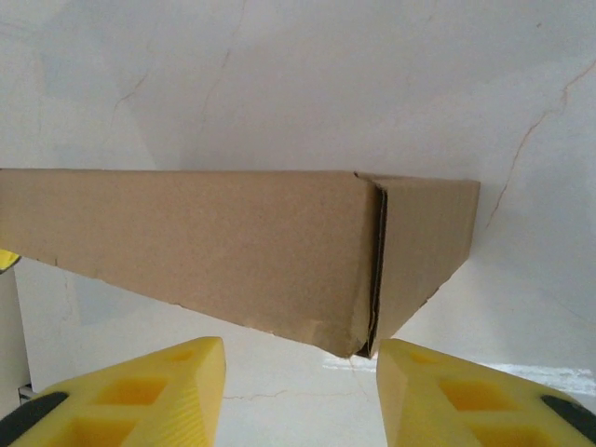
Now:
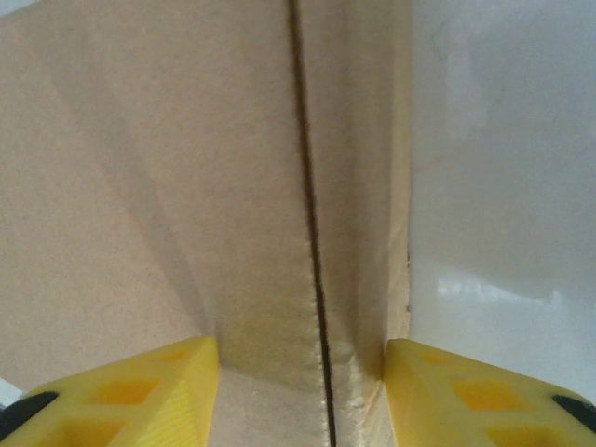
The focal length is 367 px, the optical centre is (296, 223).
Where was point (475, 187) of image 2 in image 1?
[388, 170]
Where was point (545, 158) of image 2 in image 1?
[408, 156]
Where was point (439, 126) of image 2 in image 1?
[373, 149]
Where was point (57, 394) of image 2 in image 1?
on the gripper
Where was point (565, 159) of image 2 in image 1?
[414, 155]
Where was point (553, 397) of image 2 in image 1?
on the gripper
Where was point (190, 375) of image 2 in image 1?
on the gripper
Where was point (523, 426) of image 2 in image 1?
on the gripper
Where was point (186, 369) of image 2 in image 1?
on the gripper
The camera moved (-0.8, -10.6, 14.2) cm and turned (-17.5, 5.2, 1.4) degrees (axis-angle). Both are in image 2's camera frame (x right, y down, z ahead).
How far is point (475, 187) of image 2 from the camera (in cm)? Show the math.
In image 1: (388, 170)
Lens distortion: small
Without the rotation = (388, 170) rotated by (17.5, -5.2, -1.4) degrees = (357, 46)
Parallax in y = 46 - 187 = -141 px
Pixels from centre = 46 - 223 = -177 px
Depth = (focal length * move down - pixels from centre * move ahead) / parallax = (367 * (-10.6) - (-177) * 14.2) / (-141) = (-3890.2 - (-2513.4)) / (-141) = -1376.8 / (-141) = 9.8 cm
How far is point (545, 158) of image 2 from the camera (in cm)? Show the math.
In image 1: (408, 156)
Lens distortion: small
Without the rotation = (408, 156) rotated by (17.5, -5.2, -1.4) degrees = (379, 30)
Parallax in x = 379 - 545 = -166 px
Pixels from centre = 379 - 296 = 83 px
Depth = (focal length * move right - pixels from centre * move ahead) / parallax = (367 * (-0.8) - 83 * 14.2) / (-166) = (-293.6 - 1178.6) / (-166) = -1472.2 / (-166) = 8.9 cm
